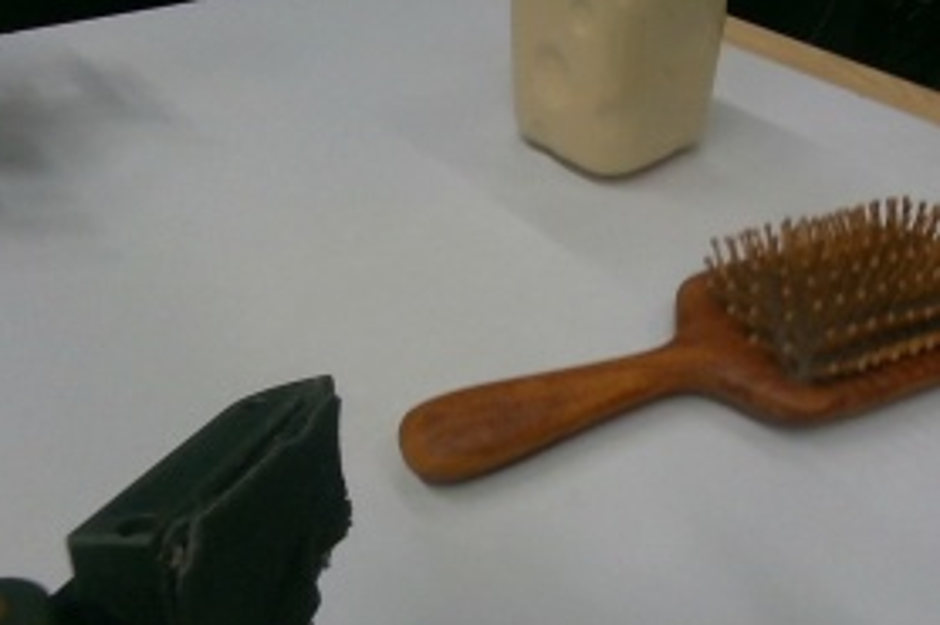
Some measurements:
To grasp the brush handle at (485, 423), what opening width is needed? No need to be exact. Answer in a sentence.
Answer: The width across the brush handle at (485, 423) works out to 22 mm.
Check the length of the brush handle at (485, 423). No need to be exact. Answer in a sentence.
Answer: The estimated length of the brush handle at (485, 423) is 105 mm.
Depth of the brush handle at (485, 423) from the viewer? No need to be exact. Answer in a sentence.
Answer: The brush handle at (485, 423) lies at roughly 227 mm from the camera.
